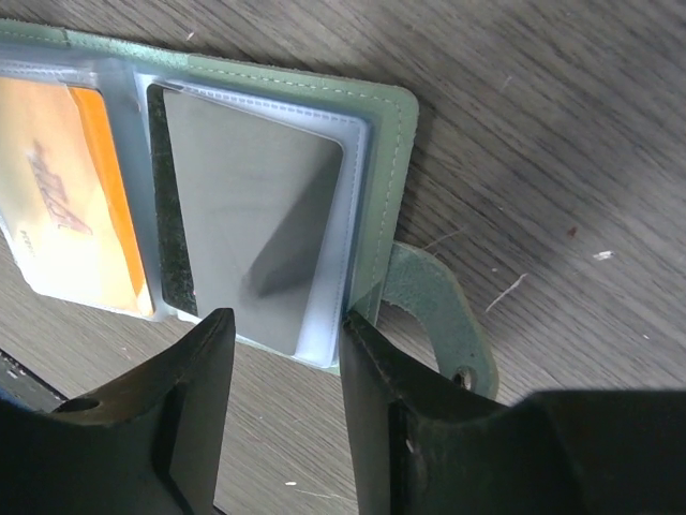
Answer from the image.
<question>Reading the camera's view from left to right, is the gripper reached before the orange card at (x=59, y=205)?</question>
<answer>No.</answer>
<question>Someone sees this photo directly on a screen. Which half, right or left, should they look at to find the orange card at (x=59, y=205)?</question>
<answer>Left.</answer>
